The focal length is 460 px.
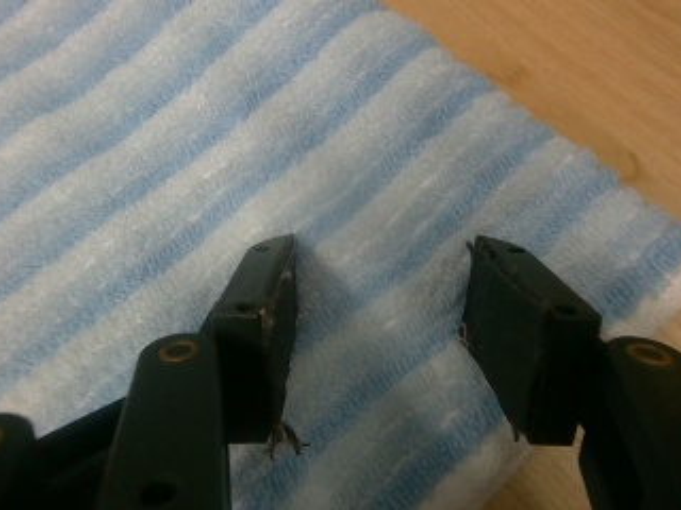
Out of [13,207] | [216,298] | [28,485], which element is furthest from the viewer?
[13,207]

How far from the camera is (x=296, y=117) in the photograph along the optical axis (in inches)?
4.58

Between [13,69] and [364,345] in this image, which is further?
[13,69]

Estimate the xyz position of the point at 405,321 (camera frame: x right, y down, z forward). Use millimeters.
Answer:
(15, 15, 105)

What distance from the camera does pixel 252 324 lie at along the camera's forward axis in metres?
0.07

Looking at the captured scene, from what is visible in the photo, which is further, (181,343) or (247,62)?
(247,62)

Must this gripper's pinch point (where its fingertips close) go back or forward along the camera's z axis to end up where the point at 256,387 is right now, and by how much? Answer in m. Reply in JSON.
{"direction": "back", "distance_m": 0.043}

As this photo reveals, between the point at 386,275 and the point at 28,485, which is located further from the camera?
the point at 386,275

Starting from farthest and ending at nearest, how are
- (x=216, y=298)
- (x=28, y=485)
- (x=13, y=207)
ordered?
1. (x=13, y=207)
2. (x=216, y=298)
3. (x=28, y=485)

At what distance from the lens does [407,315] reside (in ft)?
0.34

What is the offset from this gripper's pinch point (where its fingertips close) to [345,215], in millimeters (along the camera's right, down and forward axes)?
(-7, -16, 0)

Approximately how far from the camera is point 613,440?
2.43 inches

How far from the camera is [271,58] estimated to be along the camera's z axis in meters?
0.12

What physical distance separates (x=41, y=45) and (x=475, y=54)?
0.410 ft

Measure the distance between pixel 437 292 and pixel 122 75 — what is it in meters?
0.10

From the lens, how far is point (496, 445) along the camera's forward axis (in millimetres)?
90

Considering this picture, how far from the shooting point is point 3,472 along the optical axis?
0.05 m

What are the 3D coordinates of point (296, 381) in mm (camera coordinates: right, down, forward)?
(-9, 25, 92)

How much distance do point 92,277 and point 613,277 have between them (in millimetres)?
123

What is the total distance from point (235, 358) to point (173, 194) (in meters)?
0.06

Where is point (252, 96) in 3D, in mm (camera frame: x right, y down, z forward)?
(-23, -41, 118)

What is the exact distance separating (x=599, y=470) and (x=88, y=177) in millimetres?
124

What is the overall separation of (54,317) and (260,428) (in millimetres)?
66

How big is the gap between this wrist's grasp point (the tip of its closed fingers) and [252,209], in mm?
35

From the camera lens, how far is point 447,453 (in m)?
0.09

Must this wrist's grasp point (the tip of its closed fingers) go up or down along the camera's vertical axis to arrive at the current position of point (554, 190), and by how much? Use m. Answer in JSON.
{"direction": "up", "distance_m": 0.022}

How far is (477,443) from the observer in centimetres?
8.7
